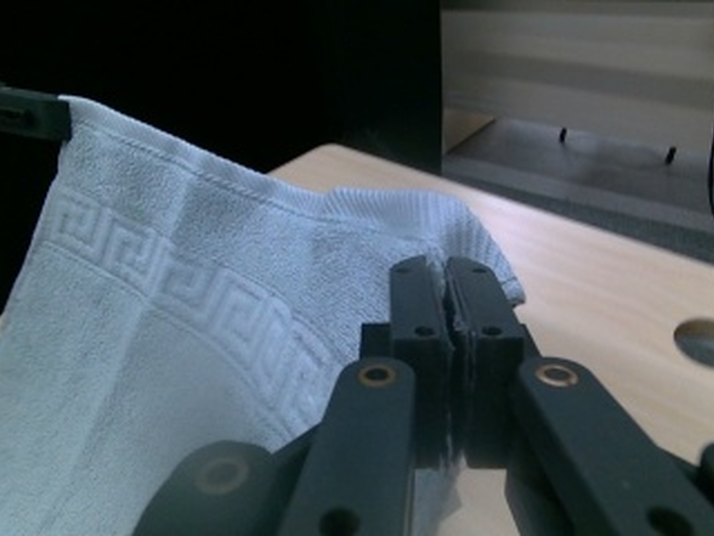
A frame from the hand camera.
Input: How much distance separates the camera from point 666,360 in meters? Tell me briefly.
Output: In camera coordinates, point 666,360 has a depth of 0.322 meters.
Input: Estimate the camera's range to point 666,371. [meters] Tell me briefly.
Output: Along the camera's viewing axis, point 666,371 is 0.316 meters out.
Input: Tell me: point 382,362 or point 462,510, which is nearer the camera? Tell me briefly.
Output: Between point 382,362 and point 462,510, the lens is nearest to point 382,362.
